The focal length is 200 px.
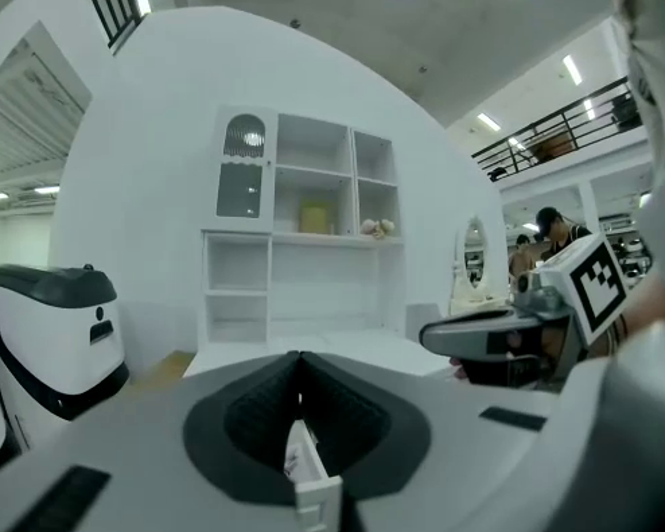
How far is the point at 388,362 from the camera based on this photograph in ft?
2.45

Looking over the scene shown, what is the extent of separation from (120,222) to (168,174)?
375mm

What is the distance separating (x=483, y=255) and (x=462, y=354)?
2.01 m

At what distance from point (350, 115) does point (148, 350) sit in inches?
75.63

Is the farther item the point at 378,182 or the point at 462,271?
the point at 462,271

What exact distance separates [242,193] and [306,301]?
2.109 ft

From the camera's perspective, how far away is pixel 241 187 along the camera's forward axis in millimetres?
737

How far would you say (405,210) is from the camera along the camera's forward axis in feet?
4.49

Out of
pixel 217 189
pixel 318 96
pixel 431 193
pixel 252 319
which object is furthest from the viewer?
pixel 431 193

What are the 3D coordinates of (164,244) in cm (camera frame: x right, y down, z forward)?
(-82.8, -9.8, 79.8)

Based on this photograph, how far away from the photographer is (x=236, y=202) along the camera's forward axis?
0.73m

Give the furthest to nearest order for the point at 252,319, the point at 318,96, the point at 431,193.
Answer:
the point at 431,193
the point at 318,96
the point at 252,319

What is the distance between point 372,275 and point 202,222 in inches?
38.44

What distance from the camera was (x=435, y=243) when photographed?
1.48 meters

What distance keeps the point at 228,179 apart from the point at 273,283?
56.0 cm

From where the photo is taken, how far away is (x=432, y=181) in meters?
1.51

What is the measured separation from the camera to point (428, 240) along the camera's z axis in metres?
1.45

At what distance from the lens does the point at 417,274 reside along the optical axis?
4.600 feet

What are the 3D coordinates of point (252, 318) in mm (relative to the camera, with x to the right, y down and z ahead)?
(-401, 275, 971)

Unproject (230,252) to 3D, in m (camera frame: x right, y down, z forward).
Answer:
(-0.505, -0.064, 0.929)

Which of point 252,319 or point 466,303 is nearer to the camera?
point 252,319

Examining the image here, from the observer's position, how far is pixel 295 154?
106.7 centimetres
